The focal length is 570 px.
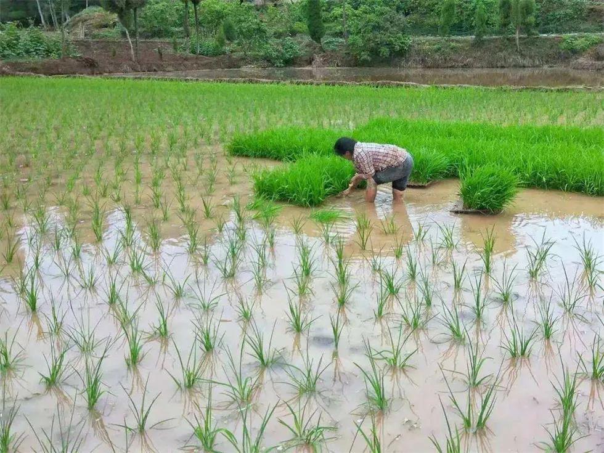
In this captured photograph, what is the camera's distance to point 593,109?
8672 millimetres

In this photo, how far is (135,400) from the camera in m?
1.83

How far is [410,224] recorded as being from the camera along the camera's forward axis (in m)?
3.71

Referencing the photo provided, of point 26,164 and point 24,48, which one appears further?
point 24,48

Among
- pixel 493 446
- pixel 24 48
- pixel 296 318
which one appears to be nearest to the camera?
pixel 493 446

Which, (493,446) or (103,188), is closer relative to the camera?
(493,446)

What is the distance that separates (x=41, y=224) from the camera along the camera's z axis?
363 centimetres

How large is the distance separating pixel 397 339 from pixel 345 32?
30.8 meters

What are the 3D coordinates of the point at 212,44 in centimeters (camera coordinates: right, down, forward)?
(-468, -959, 3019)

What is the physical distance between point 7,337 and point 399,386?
155 cm

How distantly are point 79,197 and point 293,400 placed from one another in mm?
3209

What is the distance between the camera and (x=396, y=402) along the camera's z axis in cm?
178

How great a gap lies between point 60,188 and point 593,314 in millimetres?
4028

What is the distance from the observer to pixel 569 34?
27672 millimetres

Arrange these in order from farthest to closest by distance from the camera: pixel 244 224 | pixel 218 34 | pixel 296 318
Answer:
1. pixel 218 34
2. pixel 244 224
3. pixel 296 318

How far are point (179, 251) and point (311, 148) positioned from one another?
109 inches

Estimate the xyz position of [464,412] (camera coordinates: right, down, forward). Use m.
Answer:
(0.49, 0.56, 1.73)

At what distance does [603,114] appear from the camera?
27.4 ft

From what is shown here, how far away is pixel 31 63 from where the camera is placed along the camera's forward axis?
72.2 ft

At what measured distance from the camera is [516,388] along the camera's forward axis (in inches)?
72.1

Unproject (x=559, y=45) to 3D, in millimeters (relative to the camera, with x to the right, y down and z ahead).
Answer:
(11936, -8385, 26578)

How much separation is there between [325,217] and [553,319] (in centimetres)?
173
